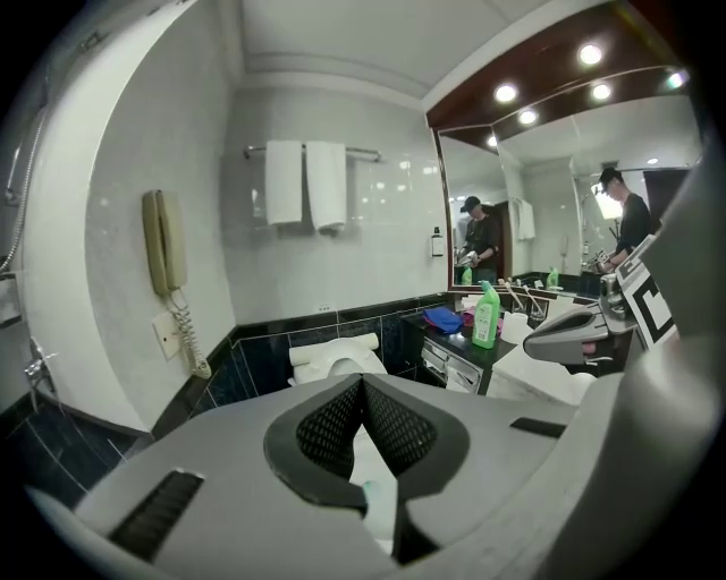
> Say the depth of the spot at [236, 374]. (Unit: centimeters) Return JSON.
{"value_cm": 54.7}
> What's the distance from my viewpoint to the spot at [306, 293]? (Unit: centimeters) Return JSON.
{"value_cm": 73.3}
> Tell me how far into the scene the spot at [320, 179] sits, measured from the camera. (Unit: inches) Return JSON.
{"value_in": 23.4}
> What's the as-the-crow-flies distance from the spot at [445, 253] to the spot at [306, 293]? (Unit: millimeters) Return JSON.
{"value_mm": 818}
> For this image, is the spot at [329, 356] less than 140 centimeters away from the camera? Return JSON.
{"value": true}
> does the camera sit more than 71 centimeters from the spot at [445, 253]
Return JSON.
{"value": true}
